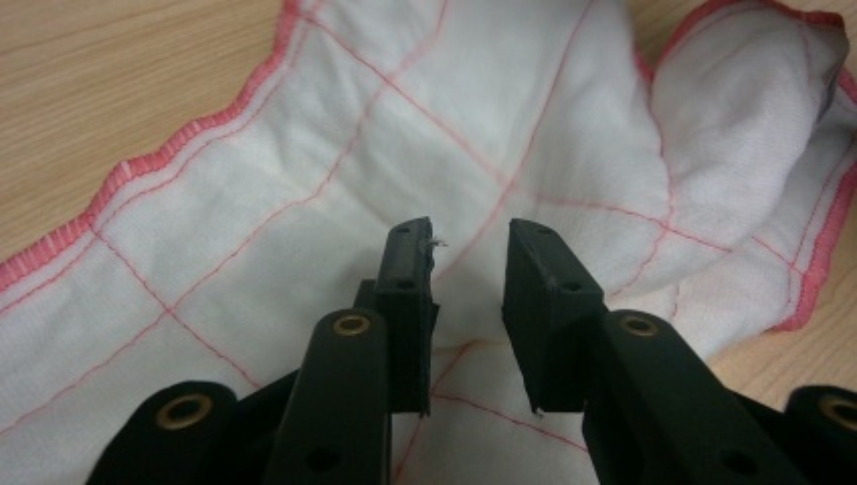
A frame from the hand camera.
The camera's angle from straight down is 25 deg.
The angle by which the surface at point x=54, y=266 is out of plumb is 90 deg.
